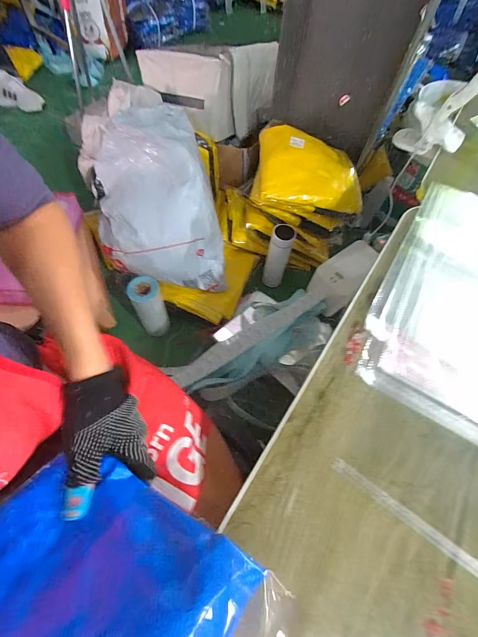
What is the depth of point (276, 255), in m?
0.875
